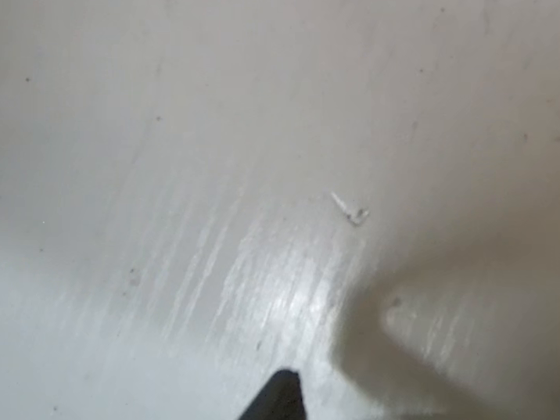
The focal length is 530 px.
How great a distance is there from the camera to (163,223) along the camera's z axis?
123 mm

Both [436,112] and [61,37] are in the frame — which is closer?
[436,112]

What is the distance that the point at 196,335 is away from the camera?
0.127 m

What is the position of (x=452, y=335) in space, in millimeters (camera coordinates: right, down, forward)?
(34, 23, 104)

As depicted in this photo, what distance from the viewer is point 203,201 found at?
0.118 metres

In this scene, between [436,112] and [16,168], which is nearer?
[436,112]

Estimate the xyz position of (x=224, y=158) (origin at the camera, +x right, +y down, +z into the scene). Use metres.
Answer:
(-0.010, -0.010, 0.114)

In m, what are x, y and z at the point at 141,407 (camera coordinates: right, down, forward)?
(-0.026, 0.038, 0.137)

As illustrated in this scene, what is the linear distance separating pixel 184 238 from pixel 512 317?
6.8 cm

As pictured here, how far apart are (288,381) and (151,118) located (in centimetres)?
5.6

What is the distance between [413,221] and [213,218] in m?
0.042

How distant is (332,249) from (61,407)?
73mm

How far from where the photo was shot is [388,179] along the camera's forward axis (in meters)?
0.100

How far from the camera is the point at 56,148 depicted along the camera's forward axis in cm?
13.0

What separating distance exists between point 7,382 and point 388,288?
0.092 m

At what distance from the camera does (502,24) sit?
0.270 feet

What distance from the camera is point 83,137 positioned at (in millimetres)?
126

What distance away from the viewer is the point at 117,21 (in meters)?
0.116

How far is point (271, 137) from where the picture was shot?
108 mm

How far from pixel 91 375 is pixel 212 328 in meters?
0.031
